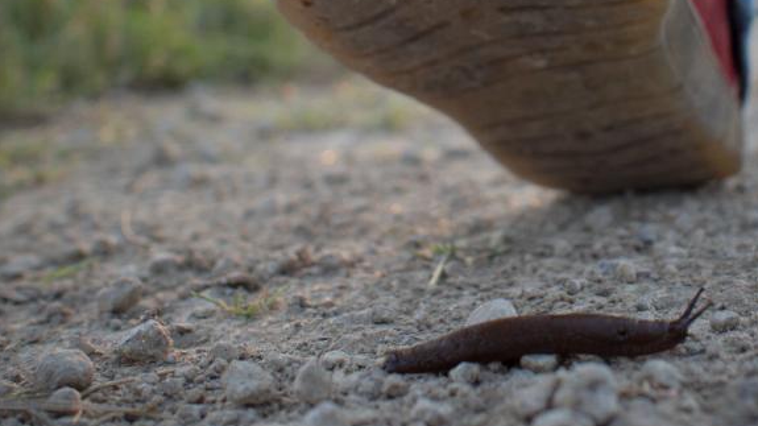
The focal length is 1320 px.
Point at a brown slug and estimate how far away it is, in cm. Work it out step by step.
Location: (546, 339)
Endpoints: (384, 360), (711, 306)
Size in the image = √((711 - 384)² + (360 - 306)²) = 331 px
Physical size ≈ 8.3 cm
Distance = focal length × physical size / size in the image = 1320 × 8.3 / 331 = 33.1 cm
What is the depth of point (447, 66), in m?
0.413
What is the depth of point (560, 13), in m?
0.387
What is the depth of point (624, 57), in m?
0.407
